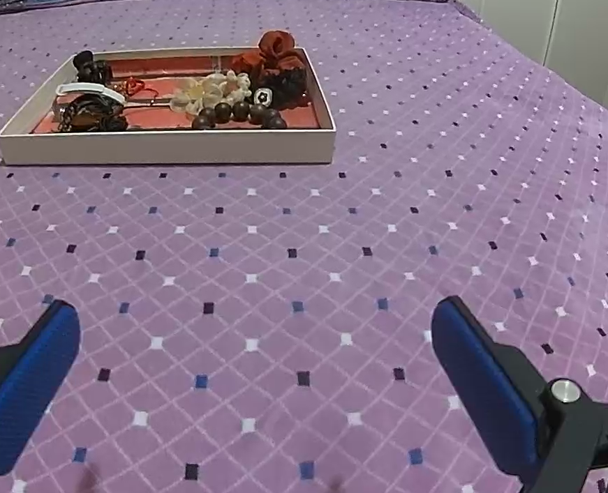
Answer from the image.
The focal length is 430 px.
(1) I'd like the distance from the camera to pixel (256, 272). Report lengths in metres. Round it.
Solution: Looks like 0.28 m.
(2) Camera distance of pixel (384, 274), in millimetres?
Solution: It's 288 mm away.
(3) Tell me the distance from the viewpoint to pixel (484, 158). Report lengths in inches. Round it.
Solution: The depth is 16 in.
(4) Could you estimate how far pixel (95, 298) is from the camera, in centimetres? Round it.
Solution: It's 25 cm away.
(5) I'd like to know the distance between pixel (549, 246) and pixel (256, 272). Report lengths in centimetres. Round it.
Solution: About 24 cm, straight-line.
